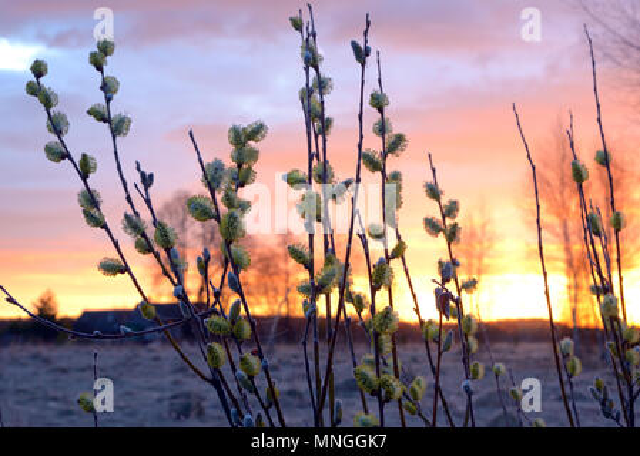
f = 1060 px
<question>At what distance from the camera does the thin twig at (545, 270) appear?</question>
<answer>Close to 47.2 inches.</answer>
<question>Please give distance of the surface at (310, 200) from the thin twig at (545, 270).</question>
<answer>Close to 14.2 inches.</answer>
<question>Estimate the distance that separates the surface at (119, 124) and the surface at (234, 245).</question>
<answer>Just about 10.8 inches.</answer>
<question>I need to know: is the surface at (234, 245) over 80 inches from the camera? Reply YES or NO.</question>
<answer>NO</answer>
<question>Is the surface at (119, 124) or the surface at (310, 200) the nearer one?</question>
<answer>It looks like the surface at (310, 200) is nearer.</answer>
